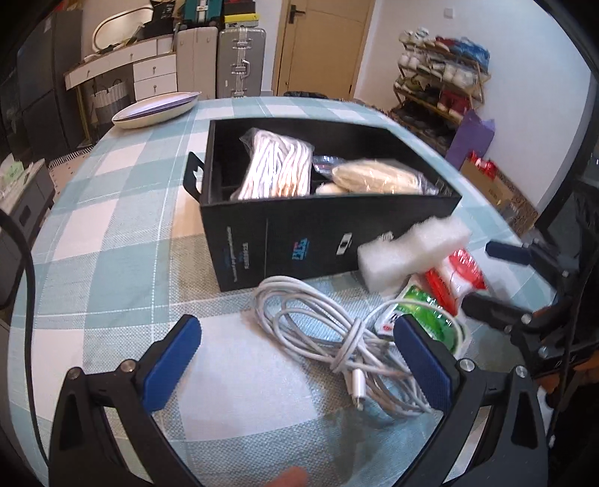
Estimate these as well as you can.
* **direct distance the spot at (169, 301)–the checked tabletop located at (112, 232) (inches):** 4.1
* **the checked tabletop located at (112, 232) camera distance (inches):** 6.4
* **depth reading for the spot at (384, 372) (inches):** 4.1
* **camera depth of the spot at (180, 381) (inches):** 4.1
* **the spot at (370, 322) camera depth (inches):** 5.7
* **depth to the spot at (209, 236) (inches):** 4.2
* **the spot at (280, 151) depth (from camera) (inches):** 6.7
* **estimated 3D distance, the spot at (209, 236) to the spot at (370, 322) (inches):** 4.5
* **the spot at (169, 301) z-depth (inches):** 5.3
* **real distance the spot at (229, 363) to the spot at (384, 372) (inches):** 3.4
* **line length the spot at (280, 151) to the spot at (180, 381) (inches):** 6.9
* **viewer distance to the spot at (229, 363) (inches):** 4.6
